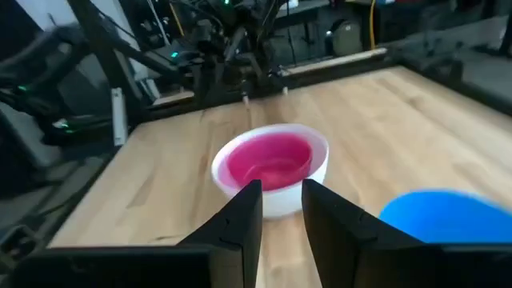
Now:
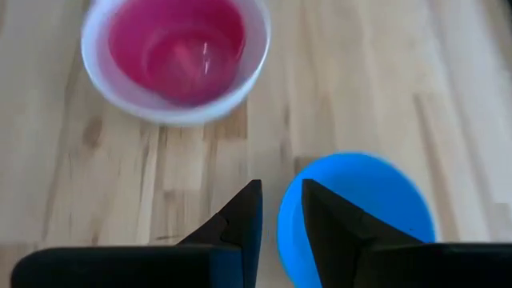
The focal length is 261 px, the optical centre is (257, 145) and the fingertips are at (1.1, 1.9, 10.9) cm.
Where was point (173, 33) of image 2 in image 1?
[262, 166]
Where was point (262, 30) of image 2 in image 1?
[322, 149]
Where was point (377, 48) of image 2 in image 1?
[405, 147]
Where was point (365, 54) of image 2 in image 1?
[398, 153]
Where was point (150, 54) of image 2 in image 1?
[248, 175]
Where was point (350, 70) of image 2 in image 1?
[392, 163]
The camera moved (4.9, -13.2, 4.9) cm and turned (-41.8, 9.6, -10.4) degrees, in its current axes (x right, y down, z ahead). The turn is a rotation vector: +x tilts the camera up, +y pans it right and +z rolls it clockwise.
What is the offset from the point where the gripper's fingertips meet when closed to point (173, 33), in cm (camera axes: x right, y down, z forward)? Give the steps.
Same point in image 1: (262, 166)
Lens distortion: small
With the camera's turn undone = (262, 166) rotated by (41.8, -9.6, 10.4) degrees = (228, -58)
Parallax in y = -58 - 33 = -91 px
Pixels from centre = -58 - 145 = -203 px
Depth = (focal length * move down - pixels from centre * move ahead) / parallax = (261 * (-13.2) - (-203) * 4.9) / (-91) = (-3445.2 - (-994.7)) / (-91) = -2450.5 / (-91) = 26.9 cm
Right of the camera: about -8.8 cm
Down from the camera: about -11.7 cm
Offset = (right, down, depth) - fingertips = (-8.8, -11.7, 26.9) - (1.1, 1.9, 10.9) = (-9.9, -13.6, 16.0) cm
Is that point where the fingertips would close? no
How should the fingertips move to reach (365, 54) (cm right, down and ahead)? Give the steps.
Same point in image 1: (398, 153)
Lens distortion: small
With the camera's turn undone = (398, 153) rotated by (41.8, -9.6, 10.4) degrees = (386, -33)
Parallax in y = -33 - 54 = -87 px
Pixels from centre = -33 - 145 = -178 px
Depth = (focal length * move down - pixels from centre * move ahead) / parallax = (261 * (-13.2) - (-178) * 4.9) / (-87) = (-3445.2 - (-872.2)) / (-87) = -2573 / (-87) = 29.6 cm
Right of the camera = (x - centre x) * depth / focal length = (365 - 257) * 29.6 / 261 = 12.2 cm
Down from the camera = (y - centre y) * depth / focal length = (54 - 145) * 29.6 / 261 = -10.3 cm
Offset = (right, down, depth) - fingertips = (12.2, -10.3, 29.6) - (1.1, 1.9, 10.9) = (11.1, -12.2, 18.7) cm
Is that point where the fingertips would close? no
